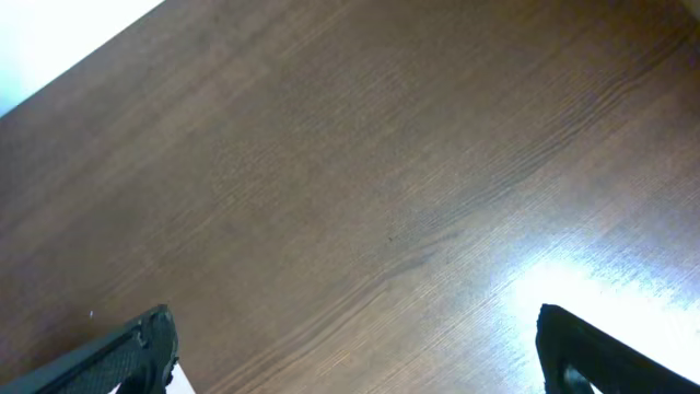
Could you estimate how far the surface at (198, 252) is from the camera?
About 38.5cm.
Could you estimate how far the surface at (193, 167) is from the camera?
About 39.5cm.
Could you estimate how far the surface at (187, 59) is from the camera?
About 40.8cm.
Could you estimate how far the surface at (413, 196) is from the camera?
About 38.9cm.
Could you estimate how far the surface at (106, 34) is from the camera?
About 40.0cm.
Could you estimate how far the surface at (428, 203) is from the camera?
About 38.8cm.
